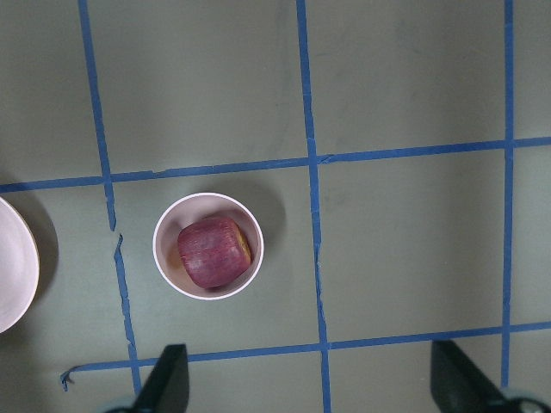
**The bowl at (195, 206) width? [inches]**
around 4.7 inches

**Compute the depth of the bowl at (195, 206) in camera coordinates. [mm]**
around 466 millimetres

